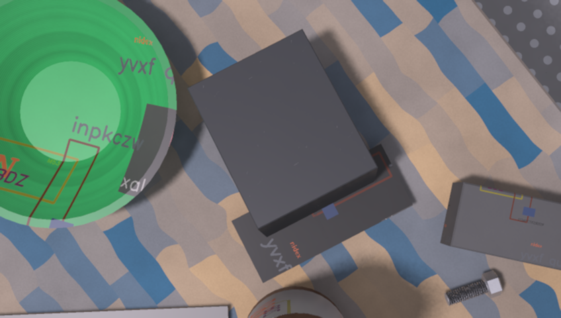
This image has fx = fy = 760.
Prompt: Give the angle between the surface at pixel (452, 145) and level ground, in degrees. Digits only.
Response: 0

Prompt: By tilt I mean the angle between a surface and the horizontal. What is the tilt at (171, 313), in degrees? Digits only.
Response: 0

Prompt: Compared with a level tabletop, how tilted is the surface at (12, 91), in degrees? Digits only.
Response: 43

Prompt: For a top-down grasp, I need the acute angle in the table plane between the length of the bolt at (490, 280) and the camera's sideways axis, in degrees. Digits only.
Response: 18

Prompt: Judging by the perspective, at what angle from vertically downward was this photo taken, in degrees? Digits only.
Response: 2

